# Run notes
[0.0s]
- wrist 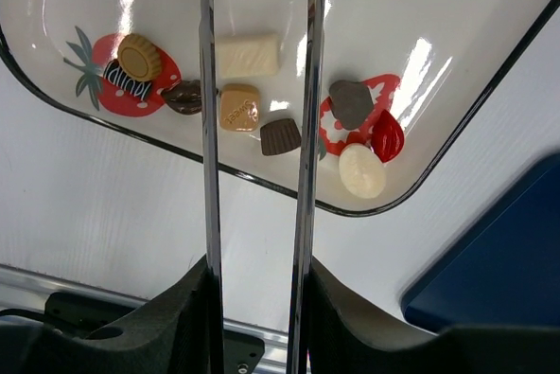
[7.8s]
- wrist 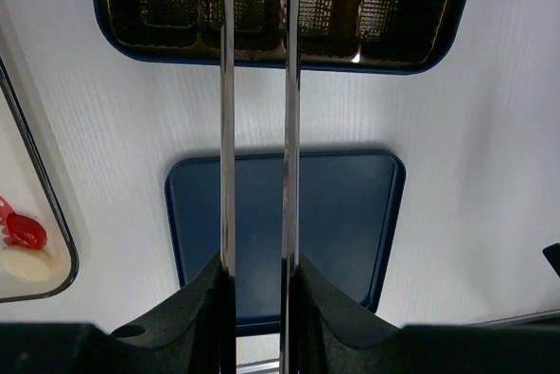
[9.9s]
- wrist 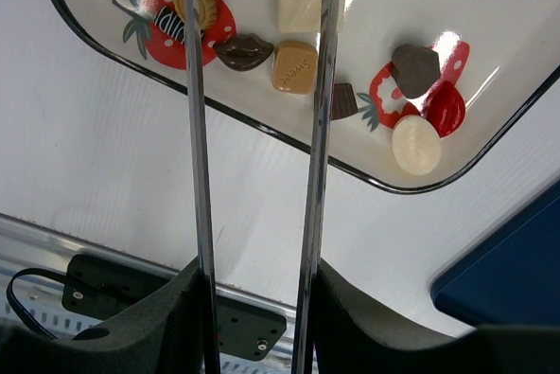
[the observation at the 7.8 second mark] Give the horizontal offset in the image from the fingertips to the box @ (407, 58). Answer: right 8.5 centimetres
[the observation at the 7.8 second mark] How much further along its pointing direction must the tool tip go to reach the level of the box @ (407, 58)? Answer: about 12.0 centimetres
